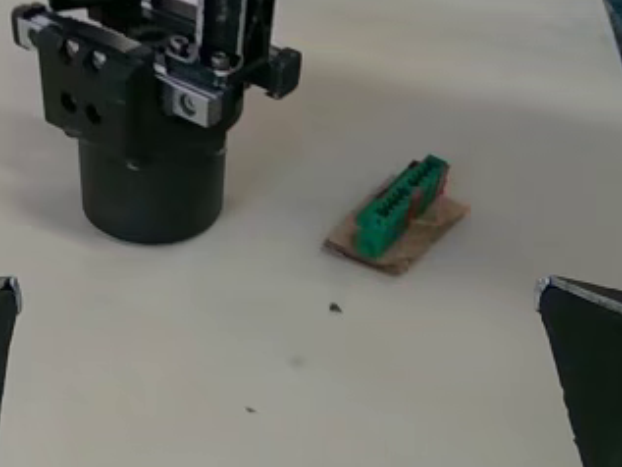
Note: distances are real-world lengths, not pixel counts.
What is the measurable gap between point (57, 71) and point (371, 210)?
10.8 cm

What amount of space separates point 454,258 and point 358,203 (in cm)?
4.0

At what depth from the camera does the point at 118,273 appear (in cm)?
24.1

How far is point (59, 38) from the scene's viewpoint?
0.719ft

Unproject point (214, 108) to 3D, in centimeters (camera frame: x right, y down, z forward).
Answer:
(-2.7, -3.5, 21.5)

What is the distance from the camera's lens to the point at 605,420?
0.296ft

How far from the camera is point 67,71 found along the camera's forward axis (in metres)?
0.22

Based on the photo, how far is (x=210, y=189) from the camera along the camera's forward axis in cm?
25.5

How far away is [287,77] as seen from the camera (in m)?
0.23

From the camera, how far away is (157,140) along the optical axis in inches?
9.00

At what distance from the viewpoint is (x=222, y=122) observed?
0.22 m

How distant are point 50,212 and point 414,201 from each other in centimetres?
12.4

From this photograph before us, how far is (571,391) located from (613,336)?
13 millimetres

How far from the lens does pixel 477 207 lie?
0.945 ft

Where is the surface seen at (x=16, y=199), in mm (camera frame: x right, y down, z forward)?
(-104, -12, 264)

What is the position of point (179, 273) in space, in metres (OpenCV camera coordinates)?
(-0.042, 0.013, 0.244)
